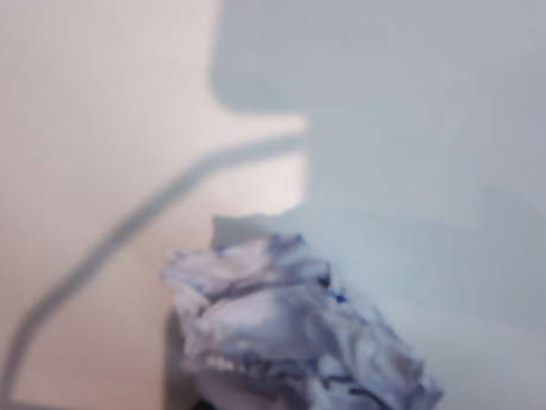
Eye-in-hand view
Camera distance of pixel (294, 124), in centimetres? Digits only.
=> 10.2
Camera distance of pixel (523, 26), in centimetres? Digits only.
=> 8.7
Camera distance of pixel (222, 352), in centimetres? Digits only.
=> 9.0
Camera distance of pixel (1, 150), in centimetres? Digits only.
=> 12.1
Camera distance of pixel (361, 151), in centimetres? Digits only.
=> 9.9
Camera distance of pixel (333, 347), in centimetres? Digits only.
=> 8.5
